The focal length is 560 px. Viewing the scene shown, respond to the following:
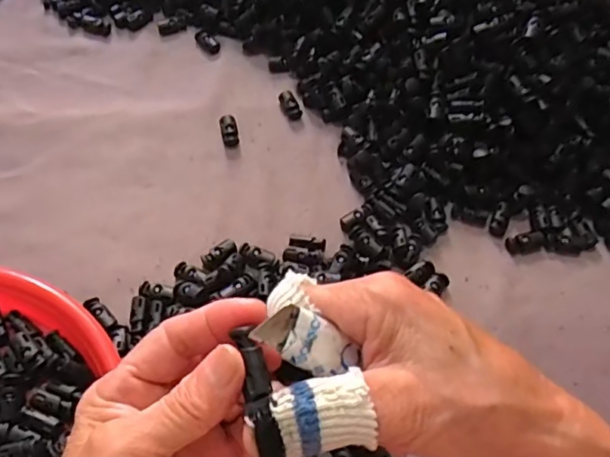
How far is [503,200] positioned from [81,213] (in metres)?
0.335

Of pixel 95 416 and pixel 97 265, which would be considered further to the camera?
pixel 97 265

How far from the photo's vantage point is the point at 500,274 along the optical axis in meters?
0.431

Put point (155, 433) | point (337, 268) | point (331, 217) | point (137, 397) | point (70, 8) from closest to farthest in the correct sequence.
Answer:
point (155, 433), point (137, 397), point (337, 268), point (331, 217), point (70, 8)

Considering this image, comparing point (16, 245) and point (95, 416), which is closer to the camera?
point (95, 416)

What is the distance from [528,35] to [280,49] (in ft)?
0.695

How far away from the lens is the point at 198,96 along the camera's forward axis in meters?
0.490

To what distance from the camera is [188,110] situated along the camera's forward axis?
1.582 ft

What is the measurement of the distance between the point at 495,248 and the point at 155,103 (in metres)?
0.309

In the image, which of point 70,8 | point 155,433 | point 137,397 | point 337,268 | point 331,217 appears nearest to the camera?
point 155,433

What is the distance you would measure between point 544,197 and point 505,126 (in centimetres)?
6.6

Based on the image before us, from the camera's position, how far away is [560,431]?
19.9 centimetres

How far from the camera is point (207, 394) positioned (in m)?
0.197

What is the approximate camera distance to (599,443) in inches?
7.79

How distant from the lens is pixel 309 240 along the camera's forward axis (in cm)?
41.7

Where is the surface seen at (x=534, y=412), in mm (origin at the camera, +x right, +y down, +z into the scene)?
(79, 64, 197)

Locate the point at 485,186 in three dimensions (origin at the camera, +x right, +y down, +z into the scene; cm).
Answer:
(14.2, -3.3, 45.0)

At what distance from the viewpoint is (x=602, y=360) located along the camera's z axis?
400 millimetres

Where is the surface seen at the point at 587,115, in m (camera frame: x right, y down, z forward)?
(0.225, -0.091, 0.460)

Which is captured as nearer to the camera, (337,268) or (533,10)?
(337,268)

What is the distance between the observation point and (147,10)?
54.7 centimetres

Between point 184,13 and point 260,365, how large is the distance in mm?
437

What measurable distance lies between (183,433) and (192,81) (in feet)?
1.230
